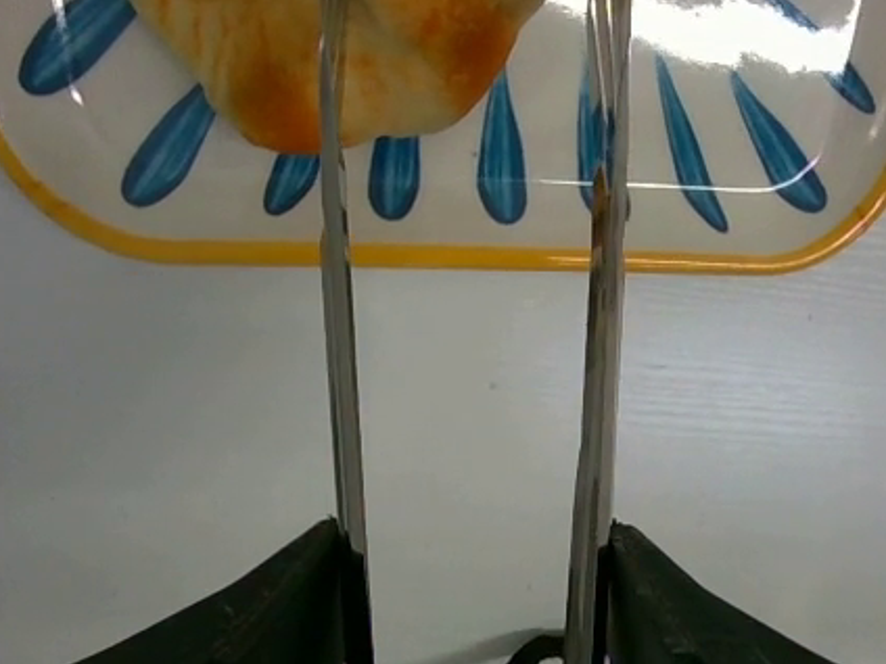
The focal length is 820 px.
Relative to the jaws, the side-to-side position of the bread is 0.011 metres left.
